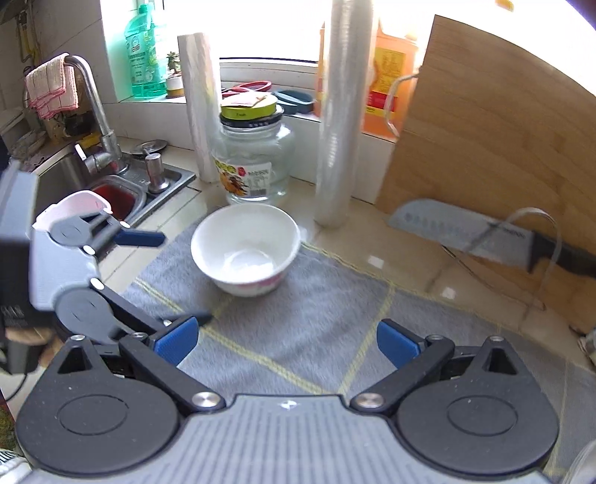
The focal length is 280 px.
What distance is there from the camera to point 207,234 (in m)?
0.29

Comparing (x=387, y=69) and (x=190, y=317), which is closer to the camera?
(x=190, y=317)

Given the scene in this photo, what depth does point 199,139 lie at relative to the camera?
1.258 feet

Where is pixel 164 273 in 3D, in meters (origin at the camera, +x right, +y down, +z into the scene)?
(-0.152, 0.023, 0.308)

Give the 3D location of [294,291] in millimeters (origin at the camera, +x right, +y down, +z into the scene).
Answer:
(4, 39, 295)

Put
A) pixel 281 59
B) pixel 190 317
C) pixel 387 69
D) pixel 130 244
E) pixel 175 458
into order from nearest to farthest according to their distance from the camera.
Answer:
pixel 175 458
pixel 190 317
pixel 130 244
pixel 387 69
pixel 281 59

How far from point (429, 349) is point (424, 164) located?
0.797 ft

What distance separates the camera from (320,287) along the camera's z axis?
11.73 inches

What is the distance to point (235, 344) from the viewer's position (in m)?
0.25

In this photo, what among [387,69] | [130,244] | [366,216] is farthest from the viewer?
[366,216]

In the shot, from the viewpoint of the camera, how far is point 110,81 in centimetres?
48.2

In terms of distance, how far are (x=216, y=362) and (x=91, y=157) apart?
479mm

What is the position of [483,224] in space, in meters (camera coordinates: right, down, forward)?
(0.202, -0.032, 0.238)

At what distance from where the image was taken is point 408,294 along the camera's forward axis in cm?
29.2

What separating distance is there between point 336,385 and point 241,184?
0.874 feet

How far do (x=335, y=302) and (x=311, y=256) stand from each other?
0.07 m

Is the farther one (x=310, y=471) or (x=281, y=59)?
(x=281, y=59)

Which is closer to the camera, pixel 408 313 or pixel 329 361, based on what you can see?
pixel 329 361

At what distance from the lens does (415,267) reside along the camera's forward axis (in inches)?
12.59

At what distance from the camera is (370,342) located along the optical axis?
0.845 ft

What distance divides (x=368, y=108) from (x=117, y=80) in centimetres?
60.7

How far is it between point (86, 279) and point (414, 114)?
334 millimetres

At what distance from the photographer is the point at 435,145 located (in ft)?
0.81
